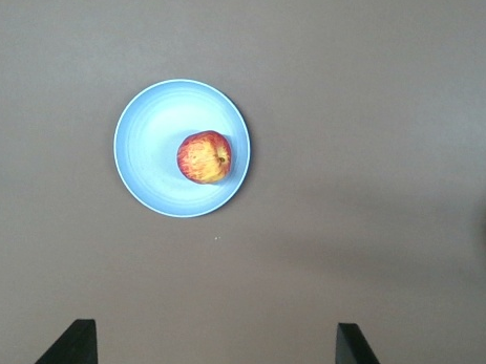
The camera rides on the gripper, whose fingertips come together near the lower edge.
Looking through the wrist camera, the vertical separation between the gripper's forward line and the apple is 7.6 centimetres up.
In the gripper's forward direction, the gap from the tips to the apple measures 38.3 centimetres.
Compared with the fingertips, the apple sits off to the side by 3.9 centimetres left.
